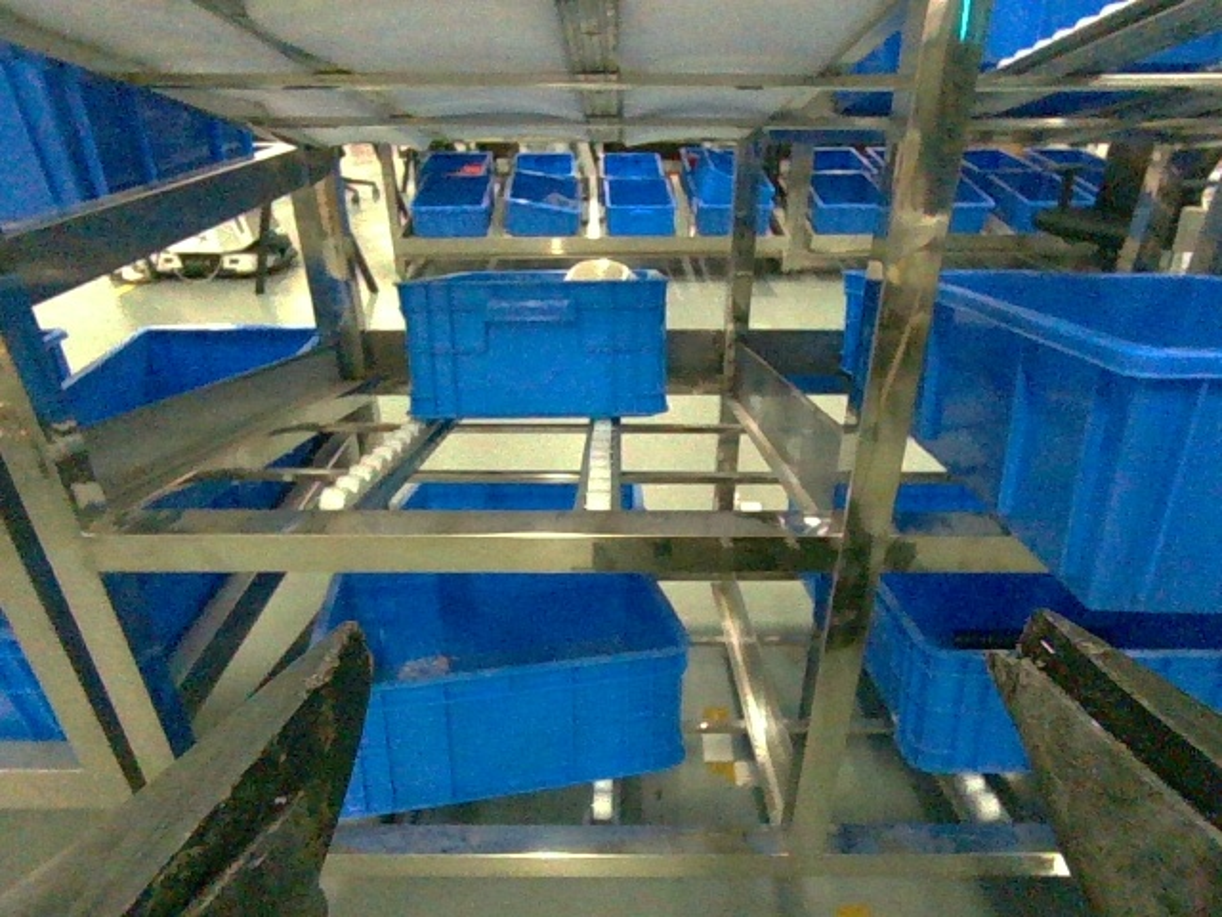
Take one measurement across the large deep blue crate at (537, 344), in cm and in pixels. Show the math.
Physical span ≈ 29.9 cm
Edge pixels: (409, 344), (665, 344)
Span in the image = 665 - 409 = 256 px
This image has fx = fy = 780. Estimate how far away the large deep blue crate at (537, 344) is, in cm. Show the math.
Depth = focal length · physical span / span in the image = 780 · 29.9 / 256 = 91.1 cm
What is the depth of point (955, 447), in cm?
72.4
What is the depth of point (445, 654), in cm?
115.4
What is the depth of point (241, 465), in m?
0.890
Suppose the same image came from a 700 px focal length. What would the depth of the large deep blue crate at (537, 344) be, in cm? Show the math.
Depth = focal length · physical span / span in the image = 700 · 29.9 / 256 = 81.8 cm
